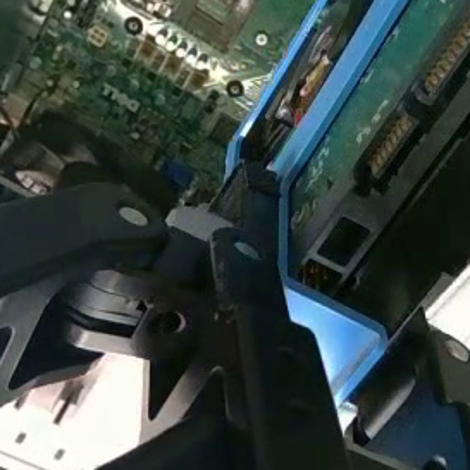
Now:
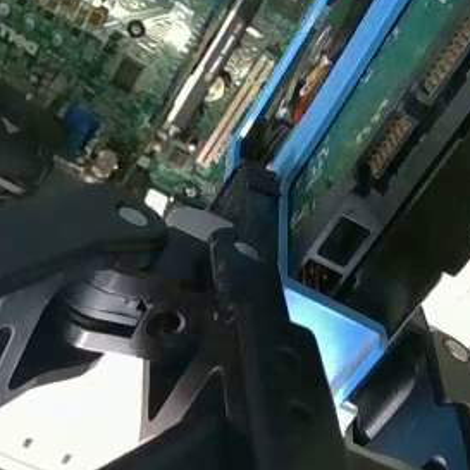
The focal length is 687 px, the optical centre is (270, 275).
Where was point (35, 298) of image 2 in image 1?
on the gripper
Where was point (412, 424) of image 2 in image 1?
on the gripper
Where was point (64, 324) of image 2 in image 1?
on the gripper
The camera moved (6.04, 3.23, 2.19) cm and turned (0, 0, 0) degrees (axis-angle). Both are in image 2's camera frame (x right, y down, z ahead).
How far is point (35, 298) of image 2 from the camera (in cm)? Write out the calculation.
In image 1: it moves with the camera, so can't triangulate
Depth by eye: about 9.3 cm
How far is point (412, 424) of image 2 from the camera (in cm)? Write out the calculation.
In image 1: it moves with the camera, so can't triangulate
Depth by eye: about 11.5 cm
